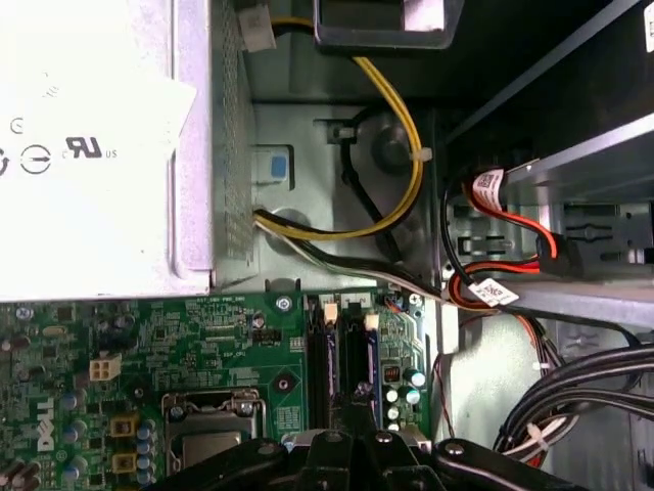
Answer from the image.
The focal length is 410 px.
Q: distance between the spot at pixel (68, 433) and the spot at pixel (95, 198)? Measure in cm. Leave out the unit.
18.2
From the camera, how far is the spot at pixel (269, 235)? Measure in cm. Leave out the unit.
23.2
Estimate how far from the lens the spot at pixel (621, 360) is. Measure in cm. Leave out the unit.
16.6
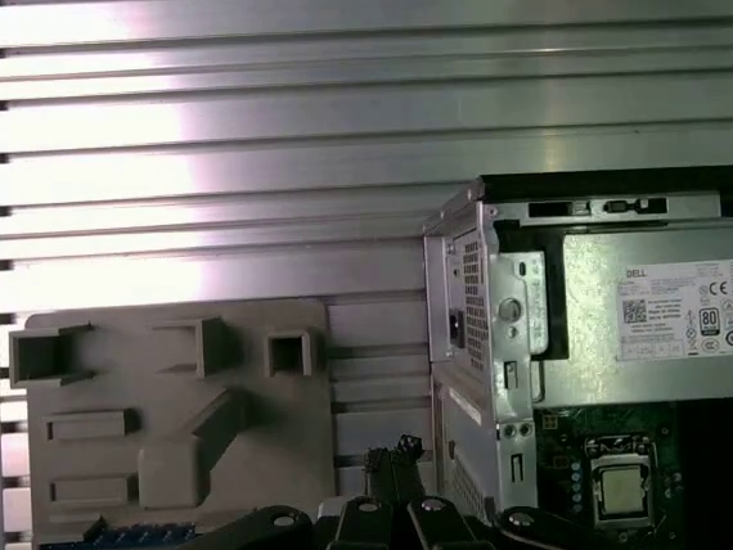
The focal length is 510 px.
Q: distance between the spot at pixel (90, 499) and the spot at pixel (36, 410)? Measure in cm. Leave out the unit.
7.5
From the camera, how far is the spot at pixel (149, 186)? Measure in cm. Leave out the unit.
37.3
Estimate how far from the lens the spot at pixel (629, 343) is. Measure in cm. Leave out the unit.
22.5
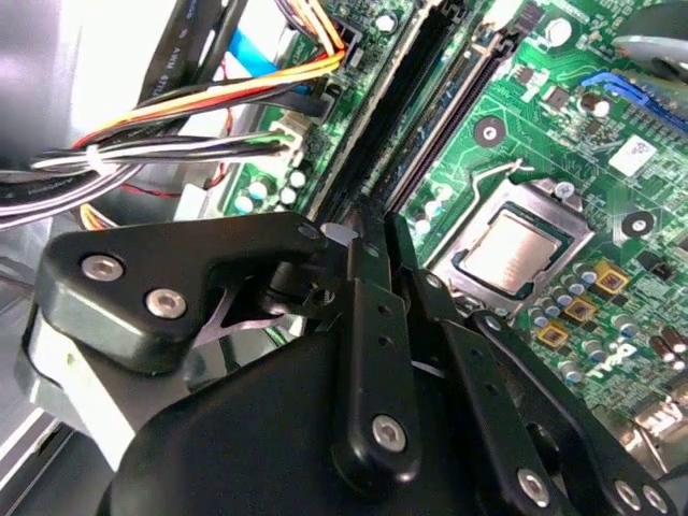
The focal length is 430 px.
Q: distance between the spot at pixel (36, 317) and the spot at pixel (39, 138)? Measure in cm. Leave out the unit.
17.5
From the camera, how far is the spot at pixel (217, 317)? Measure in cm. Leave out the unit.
10.1
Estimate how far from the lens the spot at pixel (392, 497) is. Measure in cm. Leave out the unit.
6.3
